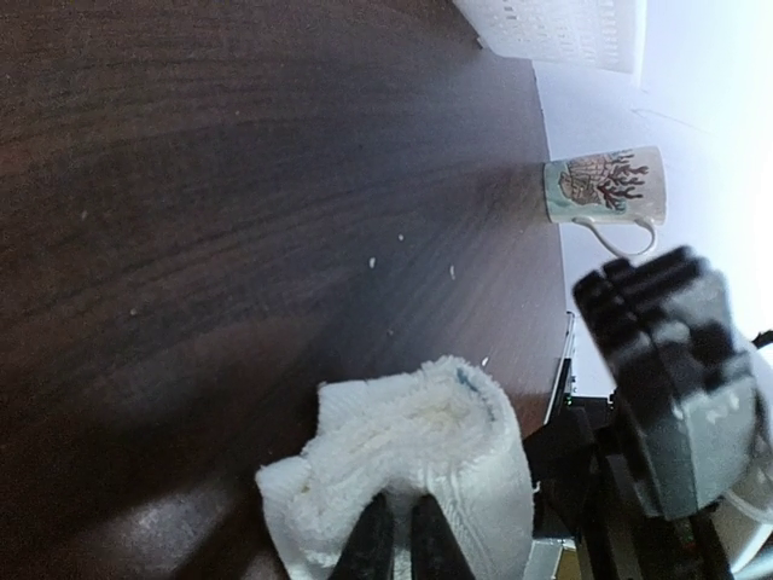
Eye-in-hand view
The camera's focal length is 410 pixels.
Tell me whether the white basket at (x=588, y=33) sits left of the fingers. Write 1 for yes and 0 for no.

0

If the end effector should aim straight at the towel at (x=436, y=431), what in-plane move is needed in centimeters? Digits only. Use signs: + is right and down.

(0.8, -1.9)

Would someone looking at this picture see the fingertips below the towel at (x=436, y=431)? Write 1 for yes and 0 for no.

1

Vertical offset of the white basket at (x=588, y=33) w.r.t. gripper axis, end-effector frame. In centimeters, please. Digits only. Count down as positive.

-15.4

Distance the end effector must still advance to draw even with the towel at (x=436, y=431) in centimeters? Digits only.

1.0

